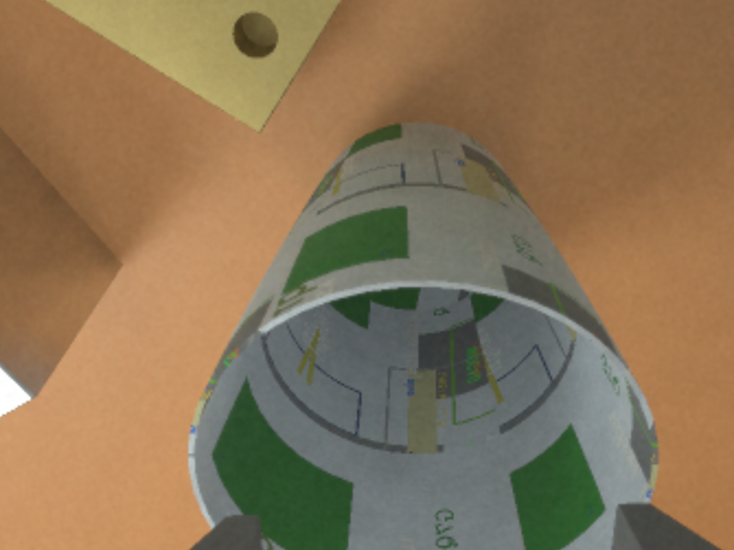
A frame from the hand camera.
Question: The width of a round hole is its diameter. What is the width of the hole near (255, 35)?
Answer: 1.2 centimetres.

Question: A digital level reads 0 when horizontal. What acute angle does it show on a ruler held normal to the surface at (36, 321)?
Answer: 0°.

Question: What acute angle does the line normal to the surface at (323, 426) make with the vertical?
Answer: 84°.

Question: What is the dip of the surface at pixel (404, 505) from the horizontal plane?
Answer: 84°.

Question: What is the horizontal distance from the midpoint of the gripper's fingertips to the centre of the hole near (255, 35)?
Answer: 8.1 centimetres.

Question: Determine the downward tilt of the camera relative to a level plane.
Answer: 60°.

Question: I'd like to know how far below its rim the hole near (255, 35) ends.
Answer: 1.3 centimetres.

